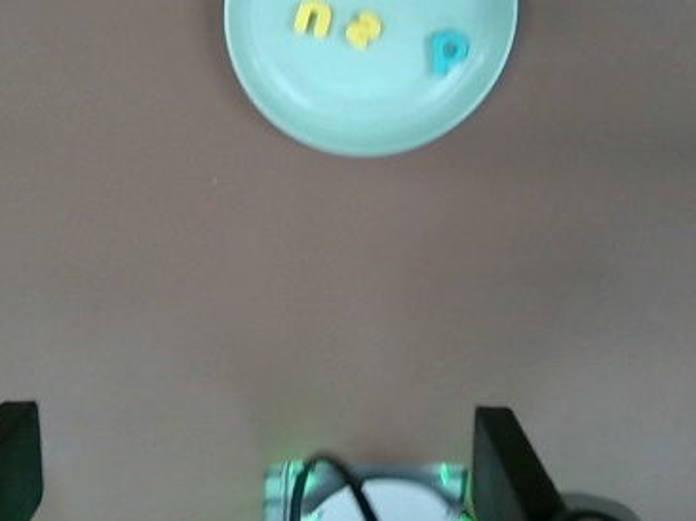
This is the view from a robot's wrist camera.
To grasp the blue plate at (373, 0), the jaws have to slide right.
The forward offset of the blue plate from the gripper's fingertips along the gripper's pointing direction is 0.37 metres.
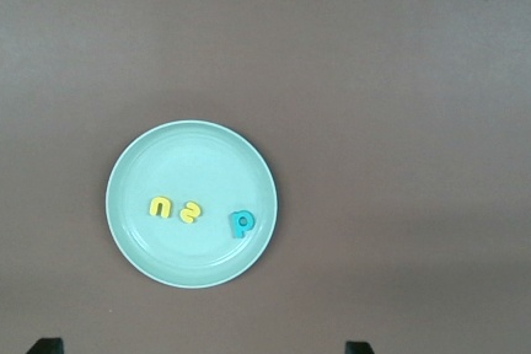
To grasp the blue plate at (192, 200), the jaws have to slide left.
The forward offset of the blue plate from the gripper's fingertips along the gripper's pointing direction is 0.41 metres.
